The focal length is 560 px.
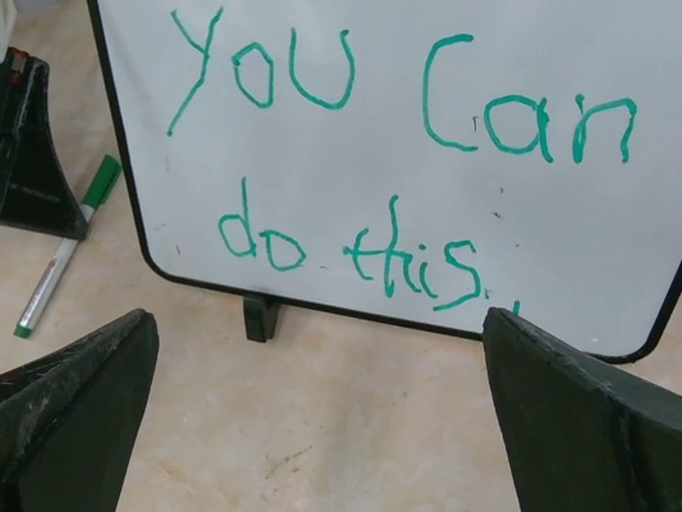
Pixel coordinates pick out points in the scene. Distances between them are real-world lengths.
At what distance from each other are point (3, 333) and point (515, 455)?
0.368 m

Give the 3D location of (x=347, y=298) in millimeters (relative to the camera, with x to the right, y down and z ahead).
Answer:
(4, 25, 324)

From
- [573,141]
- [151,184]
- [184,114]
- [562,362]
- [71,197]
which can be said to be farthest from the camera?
[71,197]

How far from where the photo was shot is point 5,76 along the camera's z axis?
294mm

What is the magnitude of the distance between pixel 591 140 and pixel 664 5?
5.7 centimetres

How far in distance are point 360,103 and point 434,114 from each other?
0.035 meters

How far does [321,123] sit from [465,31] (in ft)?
0.257

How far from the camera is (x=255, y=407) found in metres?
0.343

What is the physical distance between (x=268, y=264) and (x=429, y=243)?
0.097 m

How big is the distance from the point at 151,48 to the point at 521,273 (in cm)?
21.7

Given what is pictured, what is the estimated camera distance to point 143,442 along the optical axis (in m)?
0.341

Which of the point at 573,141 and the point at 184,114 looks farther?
the point at 184,114

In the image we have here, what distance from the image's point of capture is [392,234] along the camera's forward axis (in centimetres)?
29.2

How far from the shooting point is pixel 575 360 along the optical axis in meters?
0.105

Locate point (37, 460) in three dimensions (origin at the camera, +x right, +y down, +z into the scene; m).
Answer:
(-0.047, 0.031, 0.085)

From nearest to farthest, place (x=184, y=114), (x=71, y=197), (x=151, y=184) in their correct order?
(x=184, y=114)
(x=151, y=184)
(x=71, y=197)

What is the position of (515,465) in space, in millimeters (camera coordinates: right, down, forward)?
(40, 48, 127)

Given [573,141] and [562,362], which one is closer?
[562,362]

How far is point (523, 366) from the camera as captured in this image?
0.120 meters

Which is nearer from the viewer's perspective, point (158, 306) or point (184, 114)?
point (184, 114)

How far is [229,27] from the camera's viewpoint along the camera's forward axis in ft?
0.828

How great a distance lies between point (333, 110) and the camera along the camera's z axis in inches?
10.31

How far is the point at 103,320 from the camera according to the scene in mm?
372
